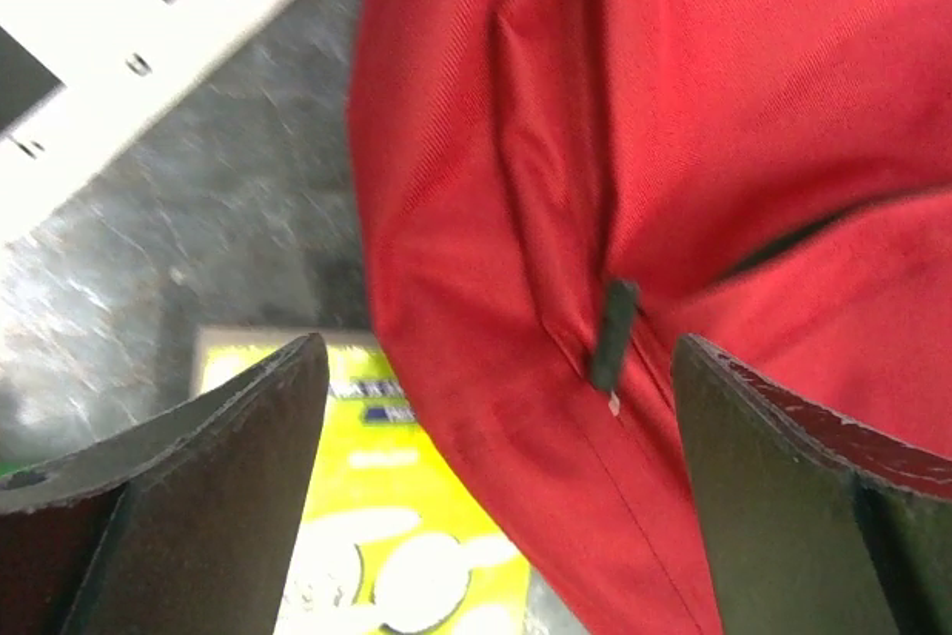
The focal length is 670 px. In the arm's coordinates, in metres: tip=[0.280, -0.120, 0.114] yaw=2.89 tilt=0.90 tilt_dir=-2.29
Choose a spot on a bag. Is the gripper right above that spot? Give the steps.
Bag: at (686, 117)
Spot straight below the gripper: (394, 307)
Error right in the picture ≈ 0.104 m
Error up in the picture ≈ 0.062 m
Picture right, in the arm's axes = (cos(yaw), sin(yaw)) = (cos(2.89), sin(2.89)) = (-0.969, 0.249)
Picture up, in the arm's axes = (-sin(yaw), cos(yaw)) = (-0.249, -0.969)
Move = error right * picture right + error up * picture up = 0.104 * (-0.969, 0.249) + 0.062 * (-0.249, -0.969) = (-0.116, -0.034) m
Target = tip + move = (0.280, -0.120) + (-0.116, -0.034) = (0.164, -0.154) m
Distance to move = sqrt((-0.116)^2 + (-0.034)^2) = 0.121 m
Lined up (within 0.02 m)? 0.121 >= 0.02, so no
